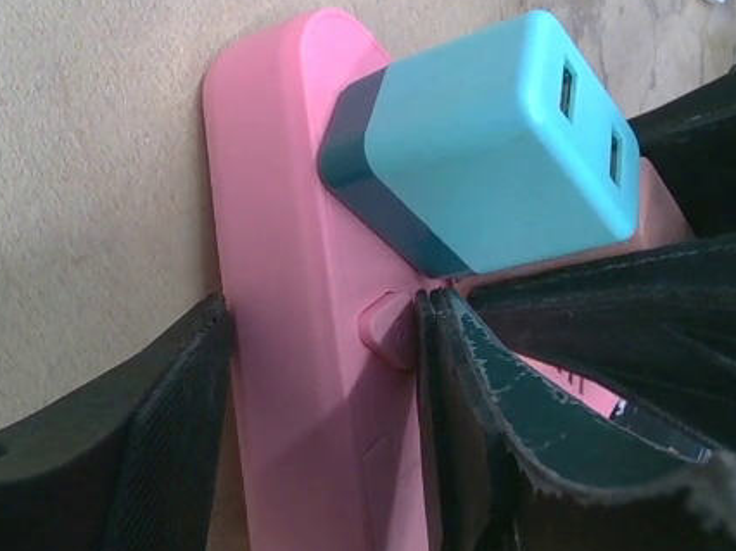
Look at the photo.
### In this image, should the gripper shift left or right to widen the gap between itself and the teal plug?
left

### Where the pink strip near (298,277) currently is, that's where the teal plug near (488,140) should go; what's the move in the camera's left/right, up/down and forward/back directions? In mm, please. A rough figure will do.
left 31 mm, down 24 mm, forward 22 mm

